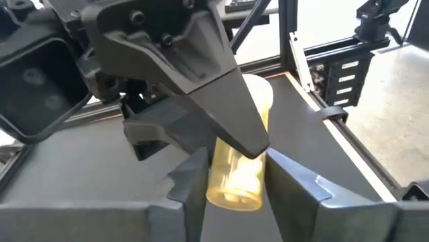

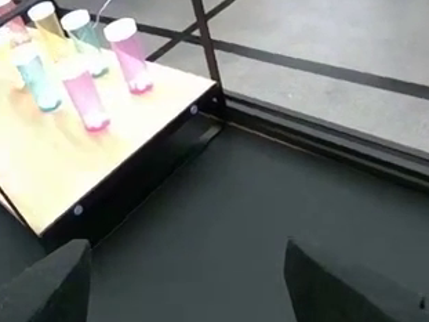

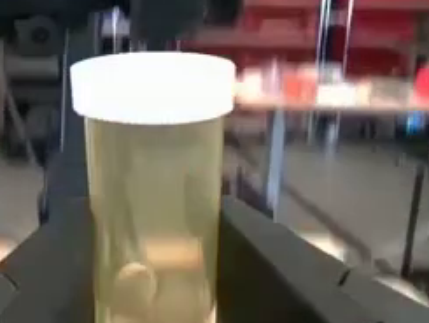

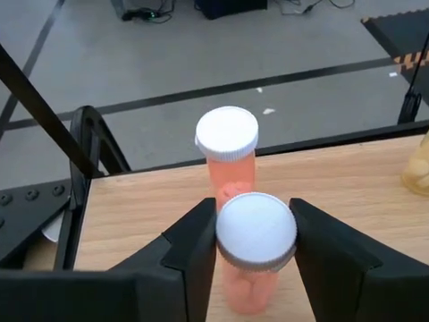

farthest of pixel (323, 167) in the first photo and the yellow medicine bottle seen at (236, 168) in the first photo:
Pixel (323, 167) in the first photo
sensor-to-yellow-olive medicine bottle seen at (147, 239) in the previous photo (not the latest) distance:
93 mm
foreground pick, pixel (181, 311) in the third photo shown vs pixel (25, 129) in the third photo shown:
Pixel (181, 311) in the third photo shown
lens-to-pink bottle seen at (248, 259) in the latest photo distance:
88 mm
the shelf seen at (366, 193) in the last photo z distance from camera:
158 mm
